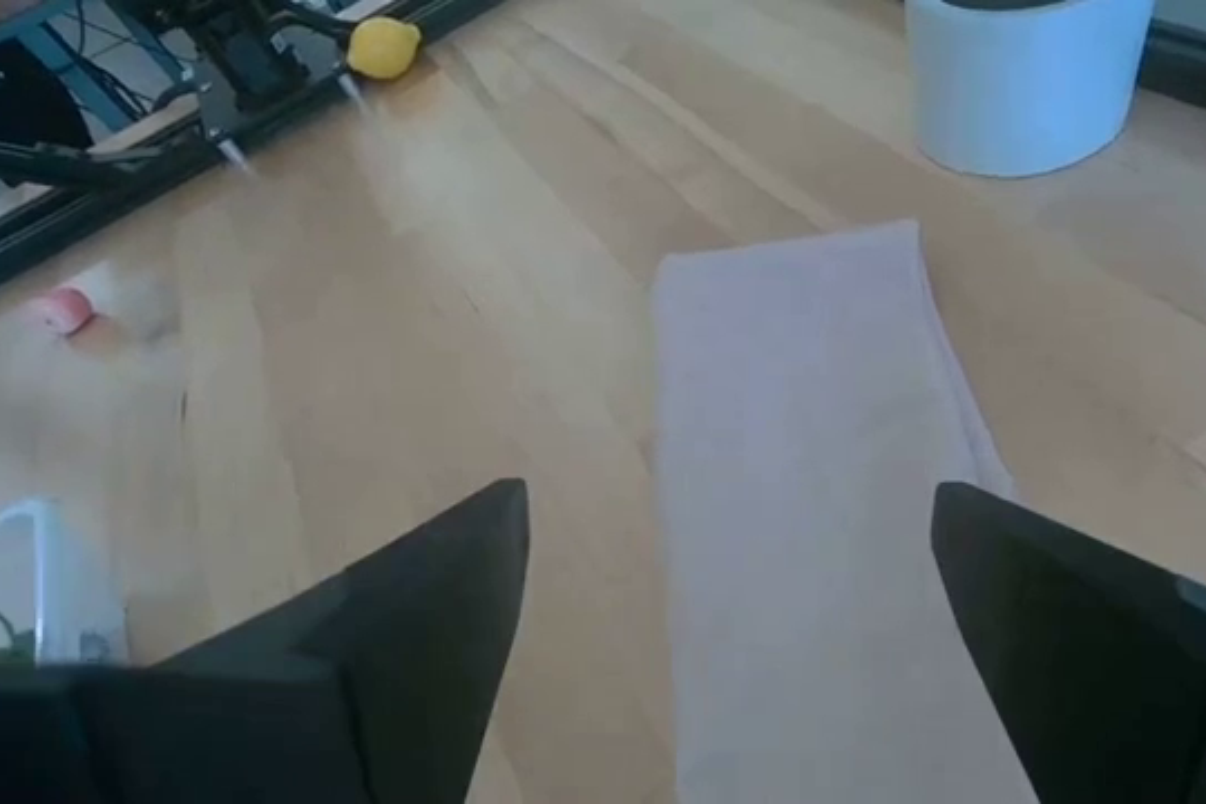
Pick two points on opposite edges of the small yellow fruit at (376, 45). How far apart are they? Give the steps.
Physical span ≈ 4.8 cm
Edges: (352, 39), (414, 57)
Apparent span = √((414 − 352)² + (57 − 39)²) = 65 px
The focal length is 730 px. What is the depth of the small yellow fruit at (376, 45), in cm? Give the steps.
Depth = focal length × physical span / apparent span = 730 × 4.8 / 65 = 53.9 cm
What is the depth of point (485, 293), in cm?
37.8
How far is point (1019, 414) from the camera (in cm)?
25.1
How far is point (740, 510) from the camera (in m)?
0.254
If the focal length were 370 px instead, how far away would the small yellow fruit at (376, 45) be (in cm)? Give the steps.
Depth = focal length × physical span / apparent span = 370 × 4.8 / 65 = 27.3 cm
